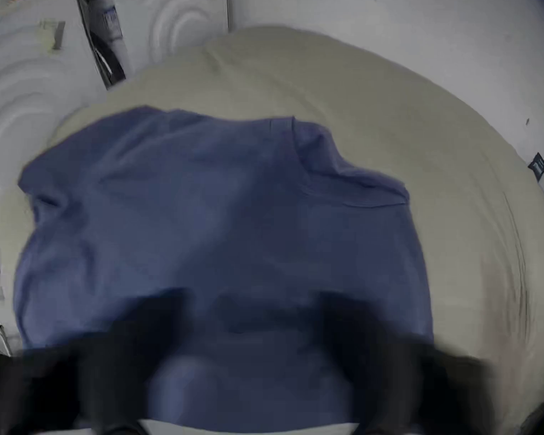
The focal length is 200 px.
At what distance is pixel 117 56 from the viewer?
31.0 centimetres

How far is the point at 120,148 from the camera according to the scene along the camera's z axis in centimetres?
15.6

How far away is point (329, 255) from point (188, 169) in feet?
0.45

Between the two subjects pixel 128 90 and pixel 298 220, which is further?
pixel 128 90

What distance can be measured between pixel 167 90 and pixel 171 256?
255 mm

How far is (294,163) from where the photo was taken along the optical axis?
0.520 feet

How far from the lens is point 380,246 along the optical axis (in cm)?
15.7

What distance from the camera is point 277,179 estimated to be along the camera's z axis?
16.4 centimetres

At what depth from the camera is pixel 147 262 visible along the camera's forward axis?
136mm

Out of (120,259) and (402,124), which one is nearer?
(120,259)

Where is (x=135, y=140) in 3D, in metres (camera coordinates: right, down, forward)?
(-0.136, -0.077, 0.162)

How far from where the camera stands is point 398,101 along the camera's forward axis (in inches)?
11.22

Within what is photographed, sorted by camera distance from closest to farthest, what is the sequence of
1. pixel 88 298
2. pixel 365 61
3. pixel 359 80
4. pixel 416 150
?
pixel 88 298 < pixel 416 150 < pixel 359 80 < pixel 365 61

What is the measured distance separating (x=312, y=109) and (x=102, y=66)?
56.4cm

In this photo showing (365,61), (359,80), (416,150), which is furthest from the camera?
(365,61)

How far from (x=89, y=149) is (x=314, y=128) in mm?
240

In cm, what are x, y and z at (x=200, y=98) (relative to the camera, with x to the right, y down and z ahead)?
(-9.1, -15.8, 22.4)

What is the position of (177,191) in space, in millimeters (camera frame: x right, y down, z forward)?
(-83, -22, 164)

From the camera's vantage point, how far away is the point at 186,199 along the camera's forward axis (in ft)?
0.53

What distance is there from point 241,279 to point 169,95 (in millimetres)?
263

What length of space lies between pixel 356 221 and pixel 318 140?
3.02 inches

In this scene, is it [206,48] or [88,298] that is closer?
[88,298]

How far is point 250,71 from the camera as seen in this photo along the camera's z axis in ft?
0.92
